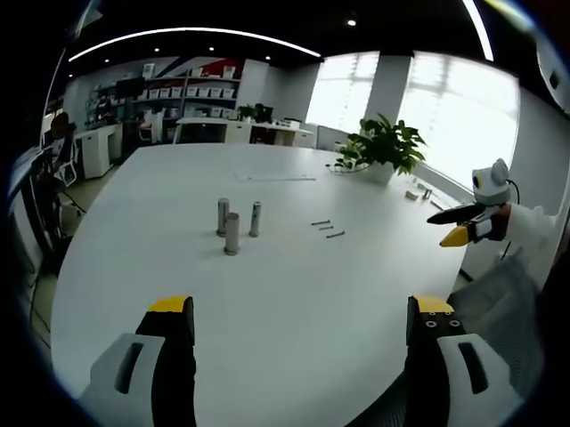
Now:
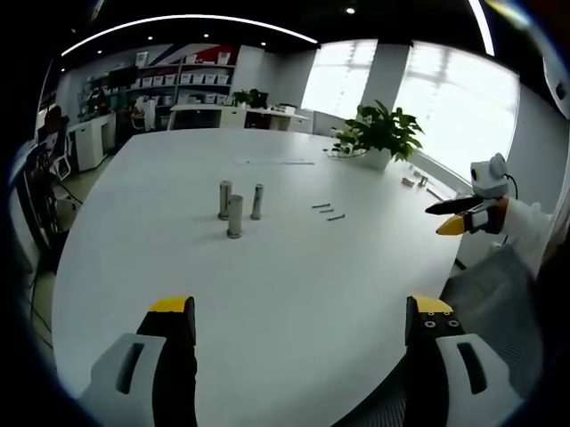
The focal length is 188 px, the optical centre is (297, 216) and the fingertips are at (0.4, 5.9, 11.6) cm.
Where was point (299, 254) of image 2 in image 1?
[296, 272]
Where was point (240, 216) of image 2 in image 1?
[236, 234]
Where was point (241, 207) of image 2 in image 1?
[237, 225]
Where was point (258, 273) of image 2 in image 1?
[254, 290]
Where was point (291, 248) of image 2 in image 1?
[288, 266]
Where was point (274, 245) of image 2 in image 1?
[271, 262]
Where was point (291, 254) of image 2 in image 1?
[288, 272]
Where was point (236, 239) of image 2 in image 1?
[233, 256]
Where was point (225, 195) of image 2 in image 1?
[223, 212]
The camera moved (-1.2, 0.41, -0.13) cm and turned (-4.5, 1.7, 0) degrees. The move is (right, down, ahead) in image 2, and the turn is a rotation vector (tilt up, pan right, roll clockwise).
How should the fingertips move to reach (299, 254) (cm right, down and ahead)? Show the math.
Same point in image 1: (296, 272)
Lens distortion: small
Without the rotation = (296, 272) rotated by (4.5, -1.7, 0) degrees = (290, 256)
Shift in x = 290 − 299 = -9 px, too small to triangulate
Estimated depth ≈ 28.0 cm
Right of the camera ≈ 0.4 cm
Down from the camera ≈ 5.8 cm
From the fingertips = (right, down, depth) − fingertips = (0.4, 5.8, 28.0) − (0.4, 5.9, 11.6) = (0.0, -0.1, 16.4) cm
Would closing now pinch that exact spot? no
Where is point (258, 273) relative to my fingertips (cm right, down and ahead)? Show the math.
Same point in image 1: (254, 290)
Lens distortion: small
Without the rotation = (254, 290) rotated by (4.5, -1.7, 0) degrees = (249, 274)
Shift in x = 249 − 258 = -9 px, too small to triangulate
Estimated depth ≈ 23.4 cm
Right of the camera ≈ -5.0 cm
Down from the camera ≈ 7.4 cm
From the fingertips = (right, down, depth) − fingertips = (-5.0, 7.4, 23.4) − (0.4, 5.9, 11.6) = (-5.4, 1.5, 11.8) cm
Would closing now pinch that exact spot? no
